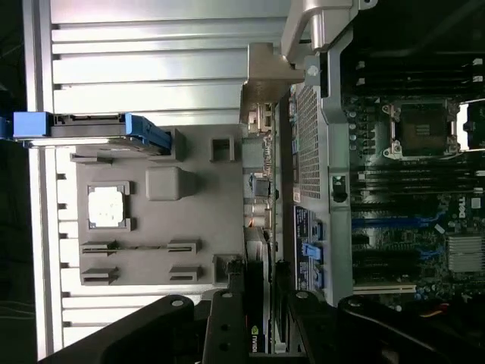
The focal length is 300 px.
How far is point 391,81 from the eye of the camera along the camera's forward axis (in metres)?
0.375

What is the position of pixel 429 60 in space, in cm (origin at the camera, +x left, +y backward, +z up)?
(-23.8, -37.4, 15.8)

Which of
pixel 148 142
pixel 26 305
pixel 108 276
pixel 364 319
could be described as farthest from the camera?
pixel 26 305

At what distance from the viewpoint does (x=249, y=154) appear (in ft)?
1.300

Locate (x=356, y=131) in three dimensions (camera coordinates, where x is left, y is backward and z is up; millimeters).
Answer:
(-146, -376, 68)

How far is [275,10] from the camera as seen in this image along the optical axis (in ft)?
1.274

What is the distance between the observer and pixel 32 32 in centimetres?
39.7

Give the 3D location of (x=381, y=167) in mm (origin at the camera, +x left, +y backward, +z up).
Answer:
(-176, -376, 23)

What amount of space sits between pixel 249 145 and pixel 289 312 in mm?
310

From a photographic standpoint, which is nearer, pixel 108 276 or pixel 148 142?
pixel 148 142

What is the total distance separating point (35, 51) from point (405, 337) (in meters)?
0.502

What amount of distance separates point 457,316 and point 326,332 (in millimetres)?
355

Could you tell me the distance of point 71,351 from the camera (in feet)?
0.239

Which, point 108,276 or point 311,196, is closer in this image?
point 311,196

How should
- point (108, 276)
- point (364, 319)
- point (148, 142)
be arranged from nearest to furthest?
point (364, 319) → point (148, 142) → point (108, 276)

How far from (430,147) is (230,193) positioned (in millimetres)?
262

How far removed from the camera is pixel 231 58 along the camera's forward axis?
393 millimetres

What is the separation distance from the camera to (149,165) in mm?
391

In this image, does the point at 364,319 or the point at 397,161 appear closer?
the point at 364,319

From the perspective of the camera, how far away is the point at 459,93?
0.373 meters

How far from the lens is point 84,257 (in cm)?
37.3

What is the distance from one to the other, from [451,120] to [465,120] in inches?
0.58

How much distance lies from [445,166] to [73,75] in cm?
50.3
